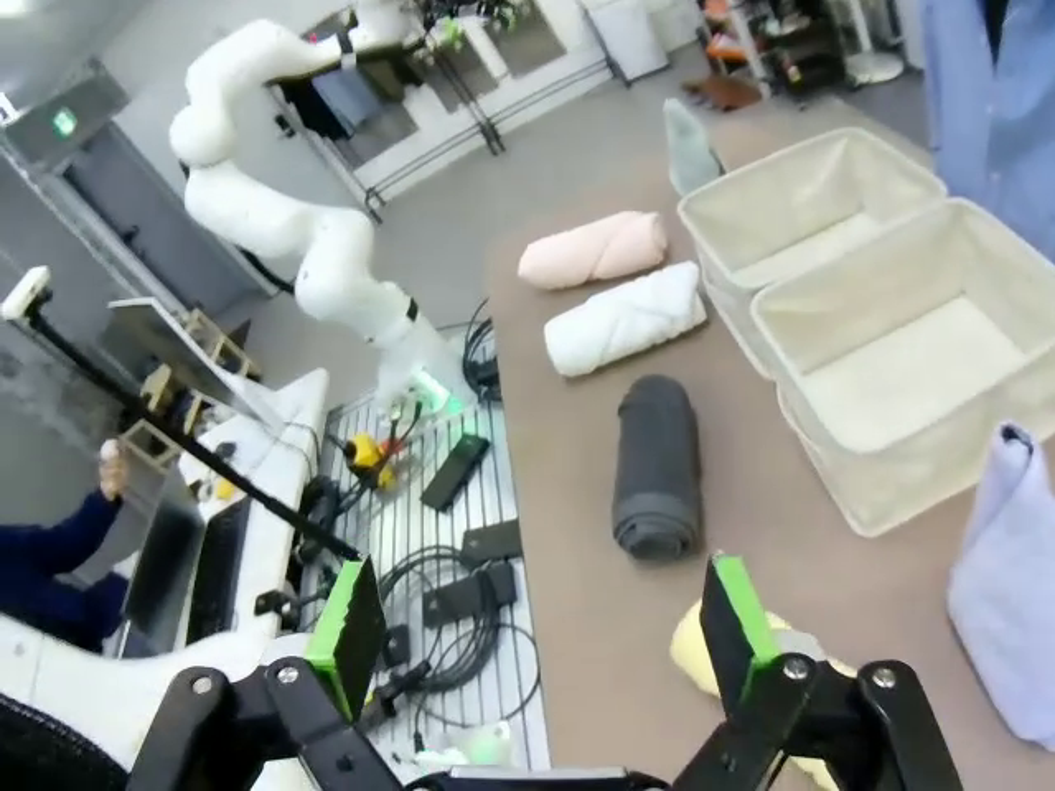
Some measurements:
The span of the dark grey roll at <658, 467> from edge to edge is 8.6 cm.
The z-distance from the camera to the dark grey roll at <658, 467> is 56.2 cm.
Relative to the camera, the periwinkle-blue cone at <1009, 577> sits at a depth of 30.1 cm.
